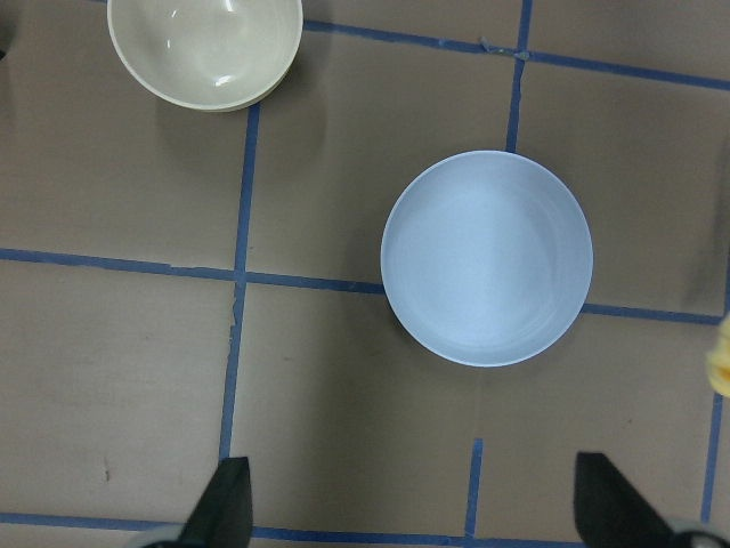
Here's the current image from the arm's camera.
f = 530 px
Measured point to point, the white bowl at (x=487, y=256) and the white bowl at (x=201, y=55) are 33 cm apart.
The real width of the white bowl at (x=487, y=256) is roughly 20 cm.
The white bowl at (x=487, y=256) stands 2 cm high.
